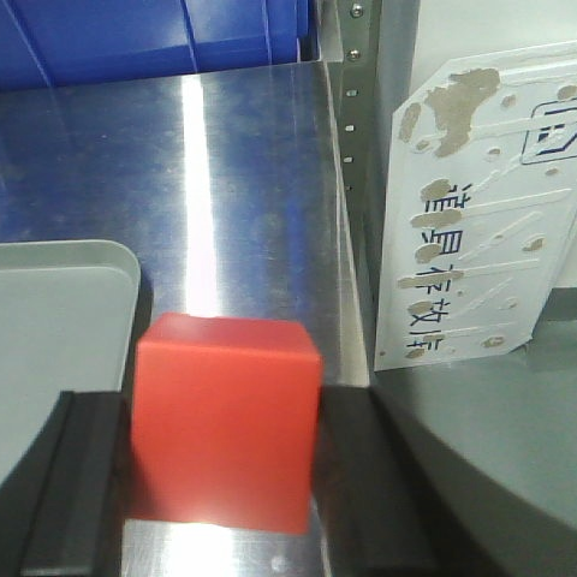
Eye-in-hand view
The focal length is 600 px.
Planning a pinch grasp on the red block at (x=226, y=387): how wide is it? ~3.1 centimeters.
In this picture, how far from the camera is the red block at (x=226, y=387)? ~10.1 centimeters.
